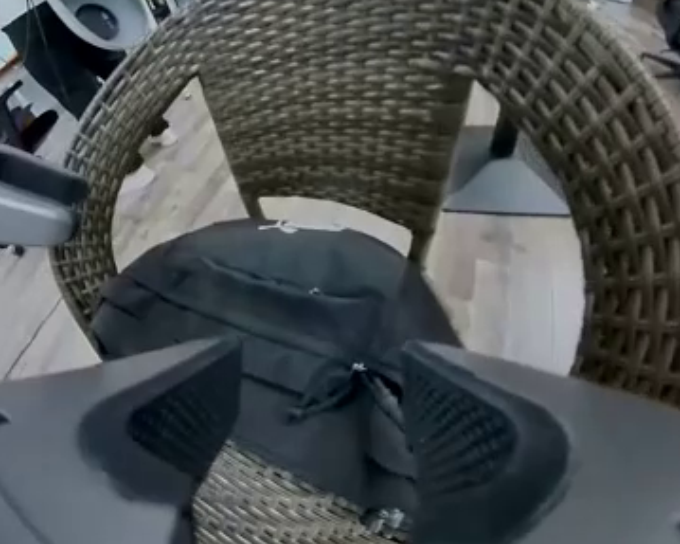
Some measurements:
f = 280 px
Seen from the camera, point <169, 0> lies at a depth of 166.3 cm.
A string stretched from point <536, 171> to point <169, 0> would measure 332.5 cm.
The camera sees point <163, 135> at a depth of 120.8 cm.
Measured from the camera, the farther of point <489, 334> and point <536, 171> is point <536, 171>.
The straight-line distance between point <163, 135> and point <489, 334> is 162.2 cm.
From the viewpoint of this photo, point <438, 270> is 72.9 cm away.
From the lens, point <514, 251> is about 70.7 cm away.
